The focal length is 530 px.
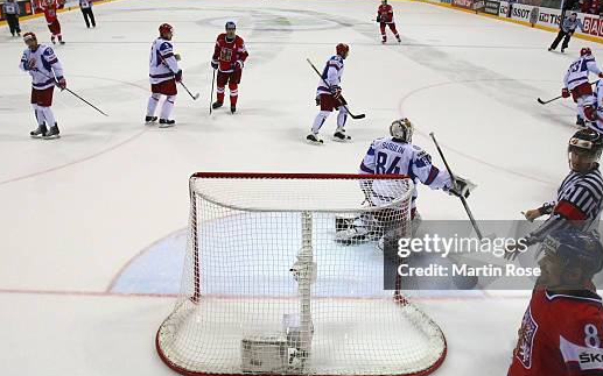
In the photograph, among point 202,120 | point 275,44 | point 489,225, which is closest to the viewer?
point 489,225

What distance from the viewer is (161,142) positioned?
24.4ft

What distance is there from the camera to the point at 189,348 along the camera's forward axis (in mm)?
3408

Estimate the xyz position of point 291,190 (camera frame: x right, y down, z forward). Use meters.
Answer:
(-0.10, 0.02, 5.27)

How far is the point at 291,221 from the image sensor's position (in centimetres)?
384

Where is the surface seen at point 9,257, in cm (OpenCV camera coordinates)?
(-241, 58, 452)

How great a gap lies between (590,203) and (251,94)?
778 centimetres

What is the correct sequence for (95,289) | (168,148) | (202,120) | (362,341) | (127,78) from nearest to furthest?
1. (362,341)
2. (95,289)
3. (168,148)
4. (202,120)
5. (127,78)

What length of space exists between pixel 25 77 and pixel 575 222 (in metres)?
11.3

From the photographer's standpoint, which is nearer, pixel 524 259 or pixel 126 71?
pixel 524 259

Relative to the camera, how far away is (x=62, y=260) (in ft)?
14.7

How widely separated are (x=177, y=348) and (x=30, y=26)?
64.3 feet

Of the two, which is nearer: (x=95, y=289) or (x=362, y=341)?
(x=362, y=341)

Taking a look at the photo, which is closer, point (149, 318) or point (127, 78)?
point (149, 318)

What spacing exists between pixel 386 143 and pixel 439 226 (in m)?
1.34

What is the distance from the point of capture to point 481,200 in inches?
222

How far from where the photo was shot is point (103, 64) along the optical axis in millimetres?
12680

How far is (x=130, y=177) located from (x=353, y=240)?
329 centimetres

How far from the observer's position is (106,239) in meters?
4.85

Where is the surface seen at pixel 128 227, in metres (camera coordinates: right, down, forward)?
(-1.61, 0.37, 5.06)

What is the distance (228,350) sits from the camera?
133 inches

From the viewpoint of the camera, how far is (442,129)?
8.11m

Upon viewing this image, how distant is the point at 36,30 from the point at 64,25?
6.10 ft
